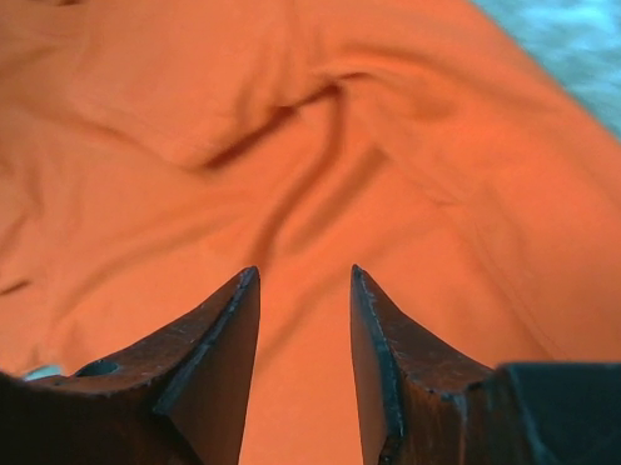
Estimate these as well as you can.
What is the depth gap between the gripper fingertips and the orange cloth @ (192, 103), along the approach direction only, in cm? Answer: 14.6 centimeters
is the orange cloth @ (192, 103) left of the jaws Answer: Yep
